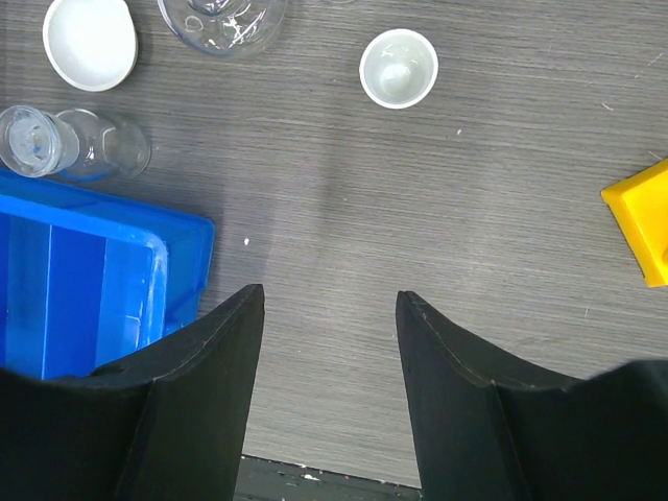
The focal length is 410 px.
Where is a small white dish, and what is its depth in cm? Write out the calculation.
Pixel: (89, 36)
Edge pixels: (45, 45), (137, 45)
Size in pixels = 137 − 45 = 92 px
Real size ≈ 6.4 cm
Distance from the camera = focal length × real size / size in pixels = 410 × 6.4 / 92 = 28.5 cm
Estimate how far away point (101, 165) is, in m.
0.259
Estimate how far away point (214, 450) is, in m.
0.093
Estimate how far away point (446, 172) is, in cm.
28.7
